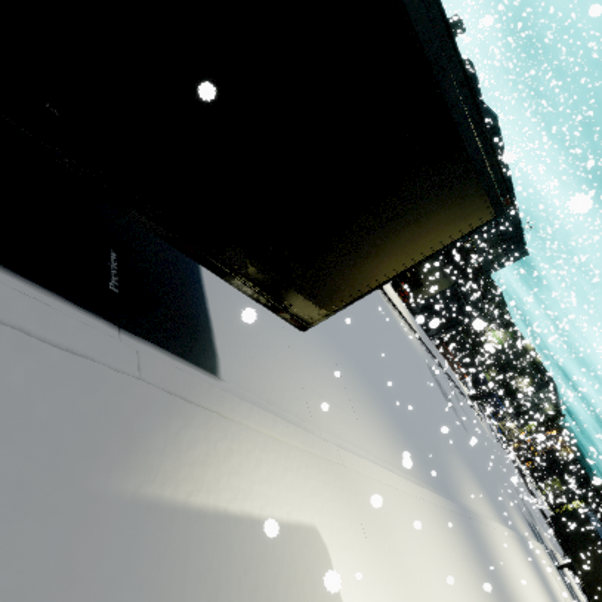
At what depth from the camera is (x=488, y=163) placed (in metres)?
4.67

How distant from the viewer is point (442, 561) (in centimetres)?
1137

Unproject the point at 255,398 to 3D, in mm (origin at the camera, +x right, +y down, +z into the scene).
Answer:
(-694, 1415, 7128)

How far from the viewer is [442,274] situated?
151ft

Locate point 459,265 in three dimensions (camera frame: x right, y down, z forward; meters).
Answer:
(18.88, -4.48, 58.26)

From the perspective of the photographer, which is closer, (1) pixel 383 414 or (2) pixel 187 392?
(2) pixel 187 392

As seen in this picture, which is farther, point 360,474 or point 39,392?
point 360,474

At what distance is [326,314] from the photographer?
595cm

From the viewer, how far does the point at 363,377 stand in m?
14.8

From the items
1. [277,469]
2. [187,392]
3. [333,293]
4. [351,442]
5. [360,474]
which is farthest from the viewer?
[351,442]

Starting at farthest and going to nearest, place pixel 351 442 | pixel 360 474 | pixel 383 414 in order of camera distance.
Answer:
pixel 383 414 > pixel 351 442 > pixel 360 474

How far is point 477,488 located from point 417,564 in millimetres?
17593

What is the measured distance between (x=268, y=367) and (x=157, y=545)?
15.4ft

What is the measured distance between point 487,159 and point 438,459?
1705 cm

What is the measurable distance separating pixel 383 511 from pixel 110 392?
6.87 meters

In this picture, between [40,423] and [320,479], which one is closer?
[40,423]

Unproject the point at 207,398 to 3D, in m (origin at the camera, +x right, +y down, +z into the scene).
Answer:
(-1.07, 1.10, 5.47)

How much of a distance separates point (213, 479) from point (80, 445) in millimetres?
1689

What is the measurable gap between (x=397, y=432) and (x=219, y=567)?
11542 millimetres

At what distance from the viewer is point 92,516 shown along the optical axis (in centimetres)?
339

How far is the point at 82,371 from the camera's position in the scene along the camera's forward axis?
3.90 meters

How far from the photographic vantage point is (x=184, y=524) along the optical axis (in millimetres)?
4201

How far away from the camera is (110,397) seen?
4.07m
